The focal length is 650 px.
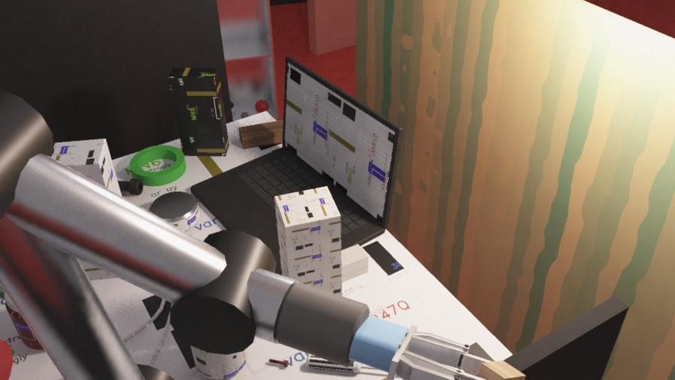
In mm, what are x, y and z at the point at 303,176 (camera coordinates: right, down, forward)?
(-66, -25, 1262)

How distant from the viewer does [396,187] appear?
5.223 ft

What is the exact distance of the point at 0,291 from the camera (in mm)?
1034

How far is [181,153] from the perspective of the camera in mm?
1311

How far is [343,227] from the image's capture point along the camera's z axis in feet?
3.76

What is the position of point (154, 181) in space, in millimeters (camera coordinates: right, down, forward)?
(-352, -17, 1260)

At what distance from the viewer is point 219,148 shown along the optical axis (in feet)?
4.36

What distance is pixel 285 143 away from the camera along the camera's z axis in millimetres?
1331

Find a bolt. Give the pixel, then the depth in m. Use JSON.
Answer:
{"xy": [132, 186], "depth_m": 1.227}

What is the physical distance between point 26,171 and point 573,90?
78.8cm

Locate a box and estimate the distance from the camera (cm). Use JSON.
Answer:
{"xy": [199, 111], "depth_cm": 127.7}

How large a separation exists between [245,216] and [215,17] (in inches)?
24.46

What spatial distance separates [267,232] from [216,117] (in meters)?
0.28

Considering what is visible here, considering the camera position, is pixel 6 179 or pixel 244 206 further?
pixel 244 206

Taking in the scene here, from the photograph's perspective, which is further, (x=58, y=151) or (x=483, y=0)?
(x=483, y=0)

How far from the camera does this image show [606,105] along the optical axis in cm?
95.8

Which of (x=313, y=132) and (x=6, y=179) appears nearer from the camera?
(x=6, y=179)

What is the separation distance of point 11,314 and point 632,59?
929 millimetres

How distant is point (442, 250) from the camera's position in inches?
59.23
